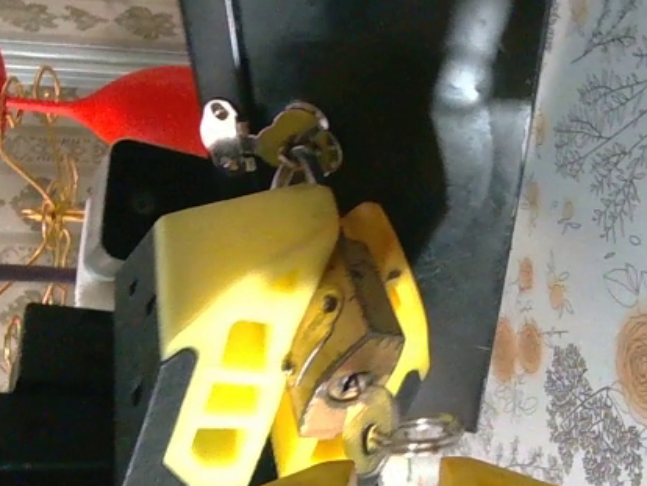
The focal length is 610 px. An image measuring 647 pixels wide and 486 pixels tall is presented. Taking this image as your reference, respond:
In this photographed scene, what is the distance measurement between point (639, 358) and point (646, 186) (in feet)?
0.212

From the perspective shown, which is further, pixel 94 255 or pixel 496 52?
pixel 94 255

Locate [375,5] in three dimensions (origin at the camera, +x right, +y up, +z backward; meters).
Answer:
(0.012, 0.053, -0.137)

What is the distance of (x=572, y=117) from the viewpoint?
0.275 metres

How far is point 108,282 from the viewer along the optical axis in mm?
189

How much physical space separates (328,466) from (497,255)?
105 mm

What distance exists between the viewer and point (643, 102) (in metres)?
0.219

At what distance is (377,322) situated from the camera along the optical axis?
10.2 cm

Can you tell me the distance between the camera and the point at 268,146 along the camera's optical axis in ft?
0.516

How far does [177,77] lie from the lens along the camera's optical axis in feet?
1.433

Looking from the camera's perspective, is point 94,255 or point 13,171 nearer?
point 94,255

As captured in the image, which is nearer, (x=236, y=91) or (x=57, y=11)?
(x=236, y=91)

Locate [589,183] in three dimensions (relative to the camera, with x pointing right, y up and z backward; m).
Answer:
(0.117, 0.026, -0.258)

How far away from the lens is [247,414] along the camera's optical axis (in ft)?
0.399

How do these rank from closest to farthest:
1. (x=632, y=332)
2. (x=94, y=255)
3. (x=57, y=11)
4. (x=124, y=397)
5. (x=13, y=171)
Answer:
(x=124, y=397) < (x=94, y=255) < (x=632, y=332) < (x=57, y=11) < (x=13, y=171)

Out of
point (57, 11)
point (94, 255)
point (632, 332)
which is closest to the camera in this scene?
point (94, 255)

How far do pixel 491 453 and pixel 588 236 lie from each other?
0.583 ft

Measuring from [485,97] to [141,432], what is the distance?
0.106 metres

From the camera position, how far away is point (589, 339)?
10.01 inches

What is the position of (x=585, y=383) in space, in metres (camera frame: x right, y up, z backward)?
(0.115, -0.062, -0.256)

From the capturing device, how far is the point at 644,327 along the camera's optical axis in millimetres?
214

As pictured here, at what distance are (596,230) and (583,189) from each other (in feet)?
0.070

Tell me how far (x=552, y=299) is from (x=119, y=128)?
30.8 centimetres
